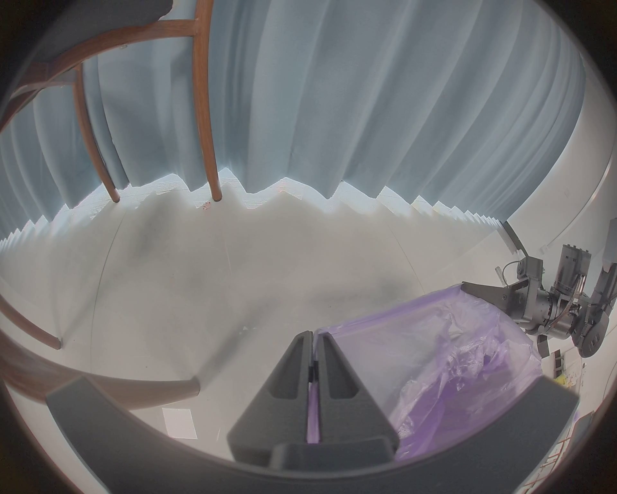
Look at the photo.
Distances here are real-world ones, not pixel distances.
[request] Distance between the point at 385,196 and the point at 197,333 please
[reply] 72 cm.
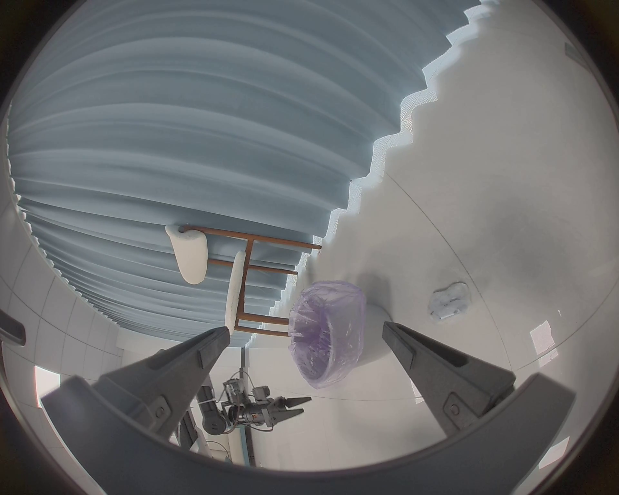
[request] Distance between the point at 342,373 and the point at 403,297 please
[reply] 26 cm.
